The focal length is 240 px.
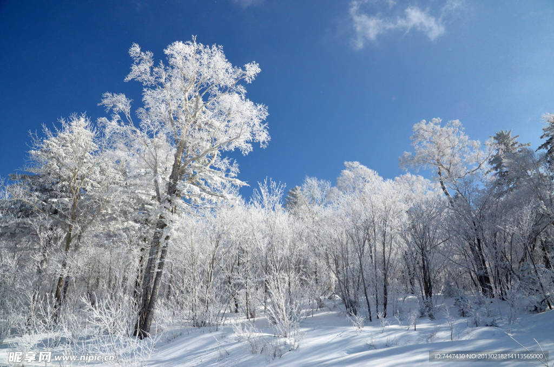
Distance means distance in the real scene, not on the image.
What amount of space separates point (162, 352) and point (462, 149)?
1908 cm

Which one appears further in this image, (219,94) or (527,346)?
(219,94)

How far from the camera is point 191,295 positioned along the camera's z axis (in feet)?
32.9

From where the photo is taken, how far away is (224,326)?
923 cm

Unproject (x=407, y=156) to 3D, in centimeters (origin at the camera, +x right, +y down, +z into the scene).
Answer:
(928, -194, 1738)

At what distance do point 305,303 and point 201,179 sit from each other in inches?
368

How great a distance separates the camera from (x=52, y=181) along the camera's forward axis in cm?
1420

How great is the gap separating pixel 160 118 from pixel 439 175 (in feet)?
54.9

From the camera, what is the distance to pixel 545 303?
8.05m

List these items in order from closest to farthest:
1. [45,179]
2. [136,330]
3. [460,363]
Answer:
[460,363], [136,330], [45,179]

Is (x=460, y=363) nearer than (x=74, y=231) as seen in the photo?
Yes

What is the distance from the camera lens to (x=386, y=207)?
35.8 feet

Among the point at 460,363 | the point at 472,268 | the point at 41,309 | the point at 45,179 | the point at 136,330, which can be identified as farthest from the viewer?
the point at 45,179

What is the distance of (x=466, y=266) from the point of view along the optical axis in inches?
440

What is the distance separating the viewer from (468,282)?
593 inches

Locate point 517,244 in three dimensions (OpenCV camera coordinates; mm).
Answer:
(11317, 2864, 11508)

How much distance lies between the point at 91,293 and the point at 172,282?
9606 millimetres

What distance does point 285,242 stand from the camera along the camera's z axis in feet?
34.0

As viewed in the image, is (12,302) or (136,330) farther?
(12,302)

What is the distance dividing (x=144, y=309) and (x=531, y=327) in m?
11.6

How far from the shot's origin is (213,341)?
682 centimetres

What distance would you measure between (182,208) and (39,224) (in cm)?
704

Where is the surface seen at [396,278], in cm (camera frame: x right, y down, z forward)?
(771, 611, 1574)
